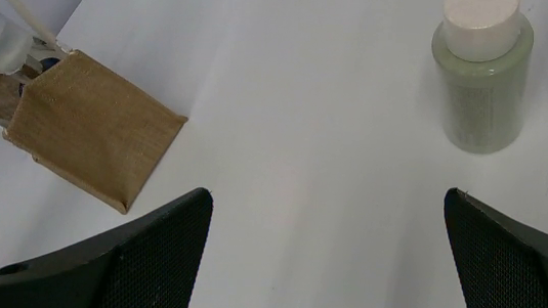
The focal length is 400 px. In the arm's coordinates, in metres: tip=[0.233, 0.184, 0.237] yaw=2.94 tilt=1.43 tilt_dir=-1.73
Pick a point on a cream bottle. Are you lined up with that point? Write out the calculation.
Cream bottle: pixel (483, 75)
Spot straight below the gripper: (422, 299)
Offset right in the image ≈ 0.074 m
Offset up in the image ≈ 0.119 m
Image right, in the arm's axes = (cos(yaw), sin(yaw)) = (cos(2.94), sin(2.94)) = (-0.980, 0.200)
Image up, in the arm's axes = (-sin(yaw), cos(yaw)) = (-0.200, -0.980)
Move = offset right · image right + offset up · image up = 0.074 · (-0.980, 0.200) + 0.119 · (-0.200, -0.980) = (-0.096, -0.102) m
Goal = tip + move = (0.233, 0.184) + (-0.096, -0.102) = (0.137, 0.082) m
Distance to move = √((-0.096)² + (-0.102)²) = 0.140 m
Lined up (within 0.02 m)? 0.140 ≥ 0.02, so no
